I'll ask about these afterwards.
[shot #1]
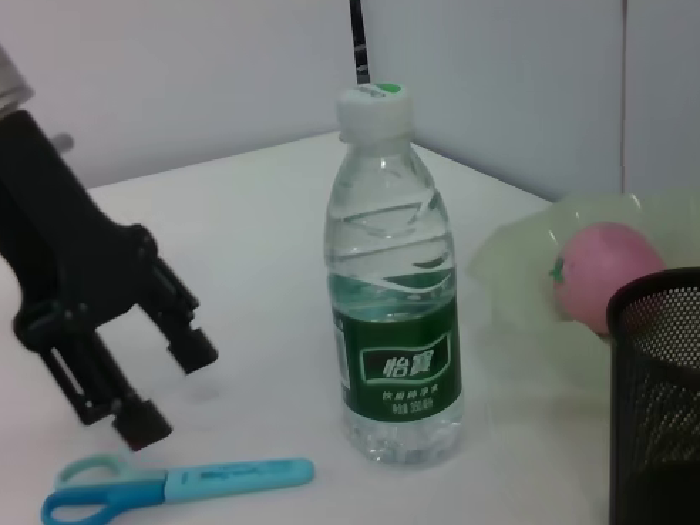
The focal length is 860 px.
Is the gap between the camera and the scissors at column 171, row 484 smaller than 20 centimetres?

no

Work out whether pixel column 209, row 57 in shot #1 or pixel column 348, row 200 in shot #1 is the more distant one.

pixel column 209, row 57 in shot #1

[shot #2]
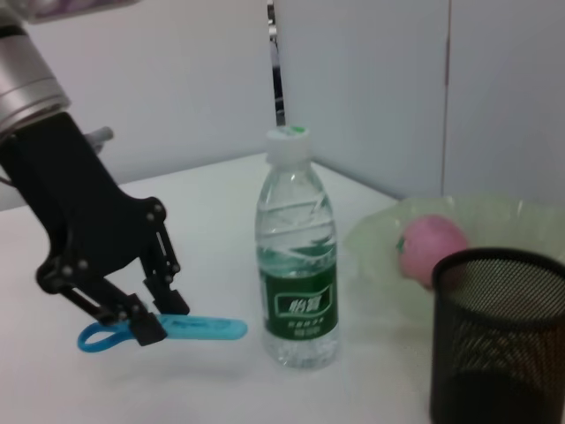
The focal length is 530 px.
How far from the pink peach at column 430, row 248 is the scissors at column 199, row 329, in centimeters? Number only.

22.4

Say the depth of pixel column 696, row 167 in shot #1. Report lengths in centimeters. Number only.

55.4

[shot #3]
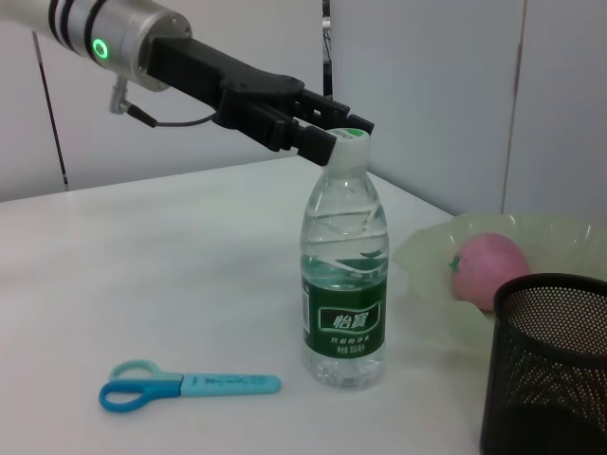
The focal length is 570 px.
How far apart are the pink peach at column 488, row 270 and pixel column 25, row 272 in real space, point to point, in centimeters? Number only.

44.7

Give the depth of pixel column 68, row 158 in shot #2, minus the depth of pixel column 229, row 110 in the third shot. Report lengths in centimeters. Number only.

-5.6

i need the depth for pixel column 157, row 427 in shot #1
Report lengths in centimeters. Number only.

39.8

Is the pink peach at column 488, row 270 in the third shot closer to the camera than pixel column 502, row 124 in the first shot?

yes

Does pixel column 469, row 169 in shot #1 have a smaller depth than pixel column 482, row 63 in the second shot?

no

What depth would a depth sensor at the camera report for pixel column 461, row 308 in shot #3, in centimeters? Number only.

41.0

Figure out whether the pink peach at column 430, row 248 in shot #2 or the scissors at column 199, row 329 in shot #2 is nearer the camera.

scissors

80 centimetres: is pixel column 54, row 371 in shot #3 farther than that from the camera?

no

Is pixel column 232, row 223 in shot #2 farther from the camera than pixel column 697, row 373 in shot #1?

yes

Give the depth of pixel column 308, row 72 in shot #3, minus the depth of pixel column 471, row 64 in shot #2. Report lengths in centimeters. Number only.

34.3

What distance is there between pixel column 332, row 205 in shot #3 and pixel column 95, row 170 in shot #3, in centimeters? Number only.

57.5

